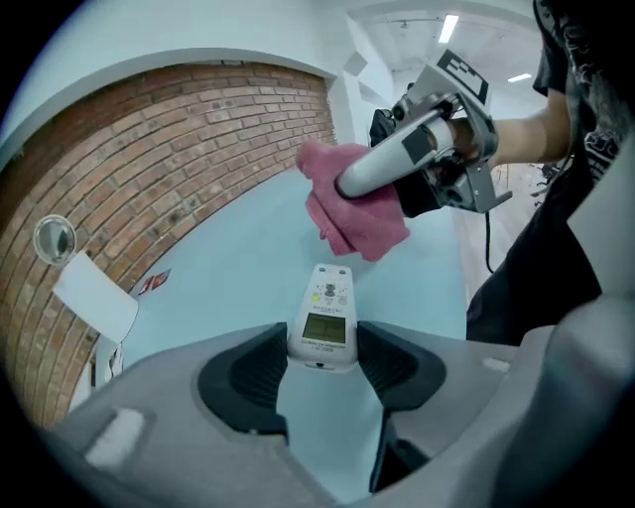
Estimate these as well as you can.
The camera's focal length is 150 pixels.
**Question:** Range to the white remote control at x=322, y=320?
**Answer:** 3.8 inches

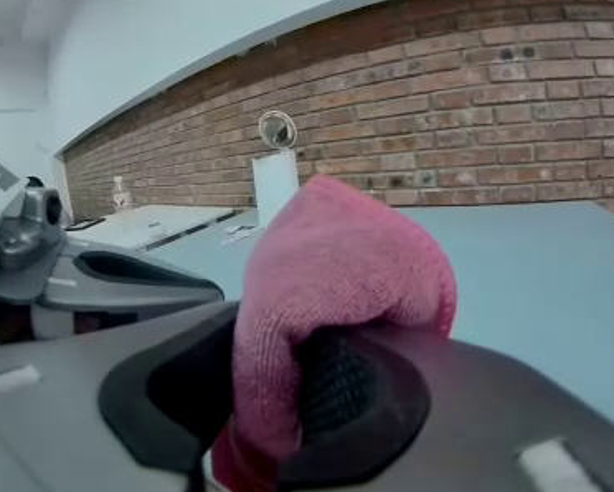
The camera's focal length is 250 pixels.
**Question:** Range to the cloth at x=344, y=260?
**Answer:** 3.3 inches

